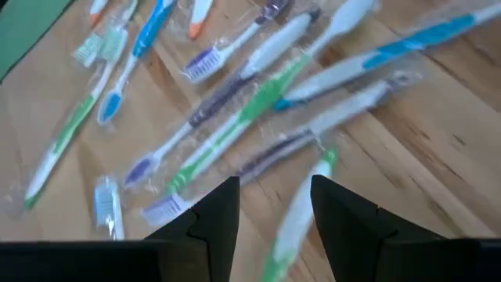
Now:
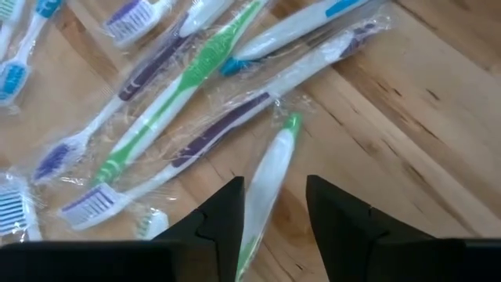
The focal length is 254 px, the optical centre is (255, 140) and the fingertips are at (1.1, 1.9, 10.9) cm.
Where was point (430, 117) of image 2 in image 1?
[456, 160]
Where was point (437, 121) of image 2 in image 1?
[462, 164]
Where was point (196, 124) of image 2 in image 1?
[249, 151]
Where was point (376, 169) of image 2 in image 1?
[402, 202]
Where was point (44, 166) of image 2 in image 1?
[131, 174]
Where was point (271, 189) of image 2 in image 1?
[309, 211]
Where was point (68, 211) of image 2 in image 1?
[148, 212]
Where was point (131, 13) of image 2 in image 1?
[204, 59]
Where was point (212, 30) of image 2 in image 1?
[267, 76]
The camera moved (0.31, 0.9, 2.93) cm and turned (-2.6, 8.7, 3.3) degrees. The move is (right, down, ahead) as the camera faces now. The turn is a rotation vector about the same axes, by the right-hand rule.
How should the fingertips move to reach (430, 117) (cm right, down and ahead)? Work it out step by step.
Match in image 1: (456, 160)
Lens distortion: small
Without the rotation = (456, 160) rotated by (2.6, -8.7, -3.3) degrees = (400, 138)
Shift in x = 400 - 430 = -30 px
Pixels from centre = 400 - 255 = 145 px
Depth = (focal length * move right - pixels from centre * move ahead) / shift = (254 * 0.31 - 145 * 2.93) / (-30) = (78.74 - 424.85) / (-30) = -346.11 / (-30) = 11.5 cm
Right of the camera = (x - centre x) * depth / focal length = (430 - 255) * 11.5 / 254 = 7.9 cm
Down from the camera = (y - centre y) * depth / focal length = (117 - 140) * 11.5 / 254 = -1.0 cm
From the fingertips = (right, down, depth) - fingertips = (7.9, -1.0, 11.5) - (1.1, 1.9, 10.9) = (6.8, -2.9, 0.6) cm
Would closing now pinch that exact spot? no
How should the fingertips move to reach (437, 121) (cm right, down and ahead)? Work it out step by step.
Match in image 1: (462, 164)
Lens distortion: small
Without the rotation = (462, 164) rotated by (2.6, -8.7, -3.3) degrees = (405, 141)
Shift in x = 405 - 437 = -32 px
Pixels from centre = 405 - 255 = 150 px
Depth = (focal length * move right - pixels from centre * move ahead) / shift = (254 * 0.31 - 150 * 2.93) / (-32) = (78.74 - 439.5) / (-32) = -360.76 / (-32) = 11.3 cm
Right of the camera = (x - centre x) * depth / focal length = (437 - 255) * 11.3 / 254 = 8.1 cm
Down from the camera = (y - centre y) * depth / focal length = (121 - 140) * 11.3 / 254 = -0.8 cm
From the fingertips = (right, down, depth) - fingertips = (8.1, -0.8, 11.3) - (1.1, 1.9, 10.9) = (7.0, -2.7, 0.4) cm
Would closing now pinch that exact spot? no
